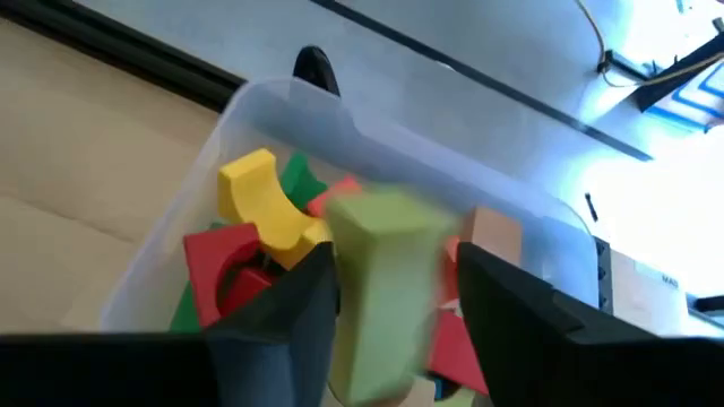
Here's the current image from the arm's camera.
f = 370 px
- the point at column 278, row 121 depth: 199 millimeters
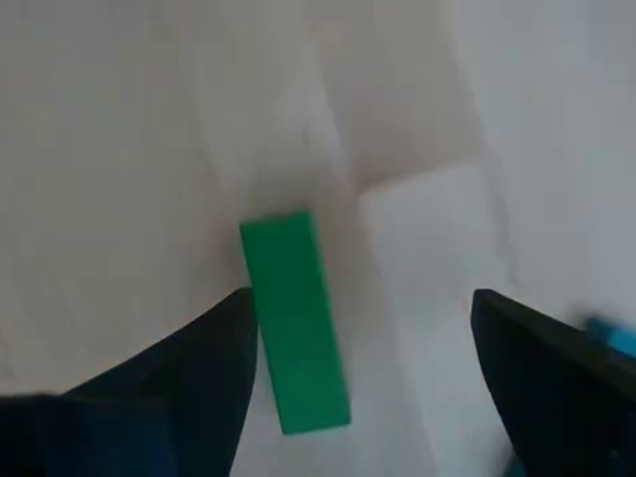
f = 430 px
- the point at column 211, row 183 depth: 154 millimeters
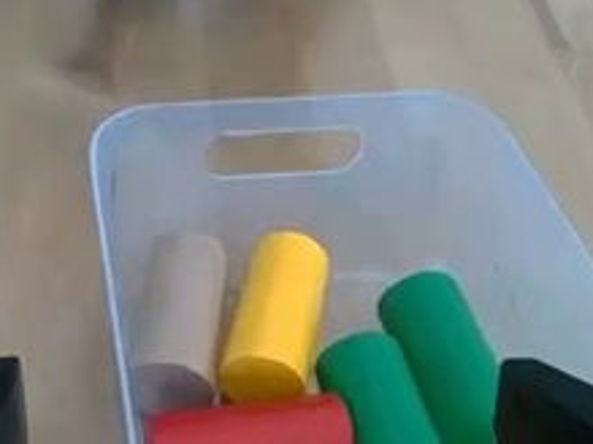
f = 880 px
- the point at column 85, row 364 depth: 304 millimeters
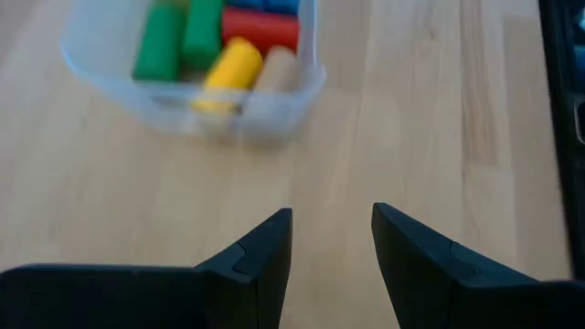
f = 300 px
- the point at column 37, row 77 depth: 226 millimeters
